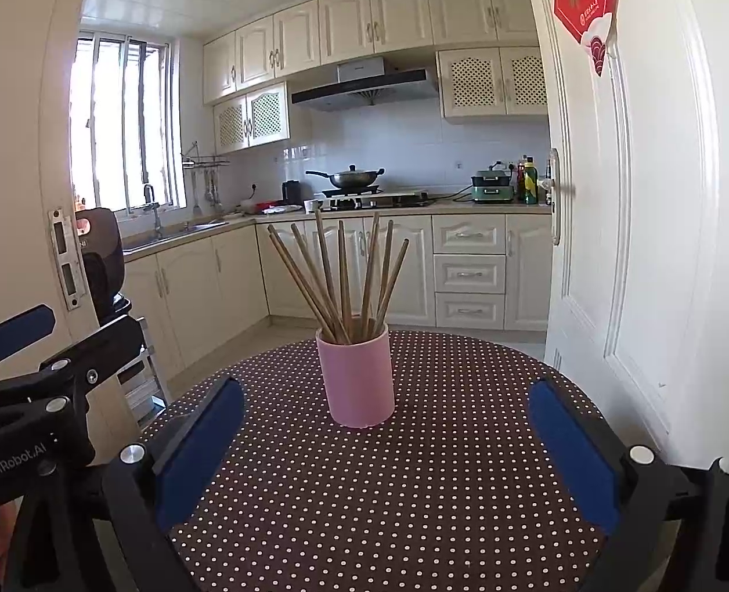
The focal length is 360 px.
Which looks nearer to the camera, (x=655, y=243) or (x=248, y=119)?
(x=655, y=243)

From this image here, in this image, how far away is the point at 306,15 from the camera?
5.938ft

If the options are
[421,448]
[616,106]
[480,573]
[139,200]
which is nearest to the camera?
[480,573]

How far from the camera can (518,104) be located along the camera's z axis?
167.9 centimetres

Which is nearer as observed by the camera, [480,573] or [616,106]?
[480,573]

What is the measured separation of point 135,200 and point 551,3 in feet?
8.115

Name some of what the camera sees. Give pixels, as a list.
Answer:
- chopsticks (342, 273)
- window (121, 128)

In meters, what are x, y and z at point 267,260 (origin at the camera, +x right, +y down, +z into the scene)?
(-0.647, -0.230, 2.335)

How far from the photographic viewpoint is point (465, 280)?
189.6 cm

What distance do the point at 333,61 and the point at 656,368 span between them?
225.1cm

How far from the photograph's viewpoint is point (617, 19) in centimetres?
29.9

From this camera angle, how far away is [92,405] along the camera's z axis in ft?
1.275

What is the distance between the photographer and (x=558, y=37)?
0.564 meters

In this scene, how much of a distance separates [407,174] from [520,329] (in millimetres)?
1254

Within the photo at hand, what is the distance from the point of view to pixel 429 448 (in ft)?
1.119

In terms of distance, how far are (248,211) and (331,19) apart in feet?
5.165

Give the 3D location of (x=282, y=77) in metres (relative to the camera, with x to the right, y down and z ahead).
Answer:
(-0.577, -1.457, 2.049)

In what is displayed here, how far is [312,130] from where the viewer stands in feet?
8.083
